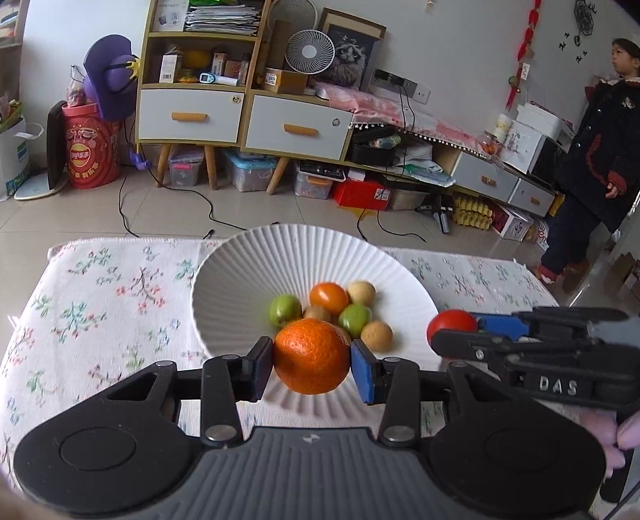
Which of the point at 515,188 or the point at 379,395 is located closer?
the point at 379,395

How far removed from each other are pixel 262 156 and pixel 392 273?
3.150 feet

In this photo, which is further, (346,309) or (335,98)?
(335,98)

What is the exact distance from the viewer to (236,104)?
34.64 inches

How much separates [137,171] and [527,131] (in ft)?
6.362

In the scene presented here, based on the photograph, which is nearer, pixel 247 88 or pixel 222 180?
pixel 247 88

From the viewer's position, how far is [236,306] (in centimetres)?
23.0

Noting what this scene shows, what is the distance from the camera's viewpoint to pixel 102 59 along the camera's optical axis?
652mm

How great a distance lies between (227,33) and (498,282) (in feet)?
3.218

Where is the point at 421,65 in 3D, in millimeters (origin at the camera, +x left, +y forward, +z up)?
(-481, 1156, 922)

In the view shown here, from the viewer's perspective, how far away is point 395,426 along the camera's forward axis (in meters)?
0.061

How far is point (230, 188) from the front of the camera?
1131 millimetres

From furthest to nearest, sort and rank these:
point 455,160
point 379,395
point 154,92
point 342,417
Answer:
point 455,160 > point 154,92 > point 342,417 > point 379,395

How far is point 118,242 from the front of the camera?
0.281 metres

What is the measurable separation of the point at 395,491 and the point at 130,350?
225 mm

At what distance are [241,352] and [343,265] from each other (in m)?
0.149

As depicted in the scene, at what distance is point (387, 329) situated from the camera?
0.232 m

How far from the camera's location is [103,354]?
0.601 ft

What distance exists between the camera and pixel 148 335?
21.1 centimetres

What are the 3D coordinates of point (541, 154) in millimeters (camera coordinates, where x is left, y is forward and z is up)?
(-1184, 1224, 577)

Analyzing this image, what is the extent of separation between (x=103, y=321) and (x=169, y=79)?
3.035 feet

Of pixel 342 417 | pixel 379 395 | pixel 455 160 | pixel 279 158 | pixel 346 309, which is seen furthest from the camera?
pixel 455 160

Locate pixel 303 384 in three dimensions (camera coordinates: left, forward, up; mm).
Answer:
(8, 136, -59)
